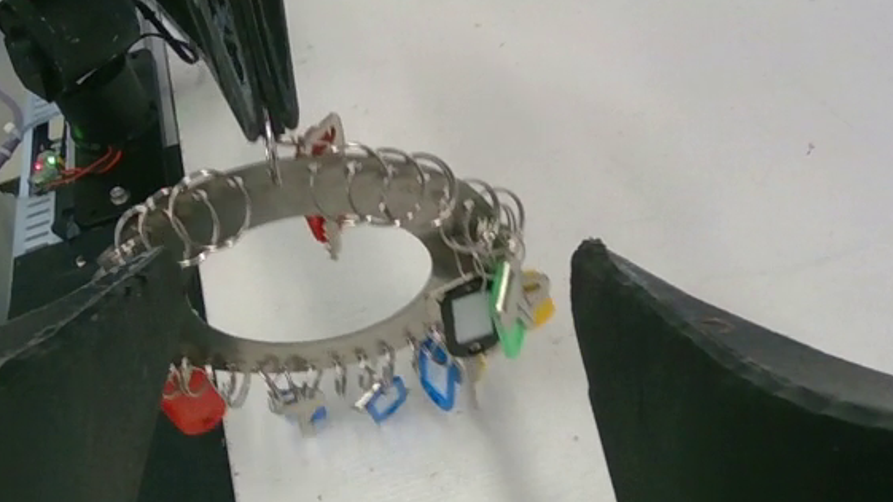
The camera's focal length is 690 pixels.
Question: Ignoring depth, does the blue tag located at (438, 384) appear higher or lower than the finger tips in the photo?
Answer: In the photo, the blue tag located at (438, 384) appears lower than the finger tips.

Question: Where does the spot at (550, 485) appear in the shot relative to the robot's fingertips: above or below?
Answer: The spot at (550, 485) appears below the robot's fingertips in the shot.

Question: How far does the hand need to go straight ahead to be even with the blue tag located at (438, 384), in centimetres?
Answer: Roughly 6.4 centimetres.

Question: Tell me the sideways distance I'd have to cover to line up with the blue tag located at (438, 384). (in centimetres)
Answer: 3.1 centimetres right, more or less.

